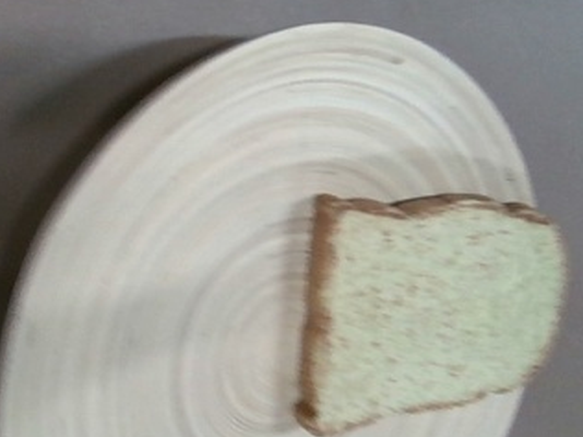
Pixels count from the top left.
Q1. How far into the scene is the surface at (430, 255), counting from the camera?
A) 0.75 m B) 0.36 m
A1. B

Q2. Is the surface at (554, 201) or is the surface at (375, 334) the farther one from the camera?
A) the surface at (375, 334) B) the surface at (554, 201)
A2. B

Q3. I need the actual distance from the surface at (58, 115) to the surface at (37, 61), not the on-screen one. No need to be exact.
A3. 0.02 m

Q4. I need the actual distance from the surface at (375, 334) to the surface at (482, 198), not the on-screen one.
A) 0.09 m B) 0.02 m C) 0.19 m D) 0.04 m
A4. A

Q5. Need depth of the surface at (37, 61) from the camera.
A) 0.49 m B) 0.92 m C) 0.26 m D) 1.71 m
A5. C

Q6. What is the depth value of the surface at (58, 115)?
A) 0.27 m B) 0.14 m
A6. A

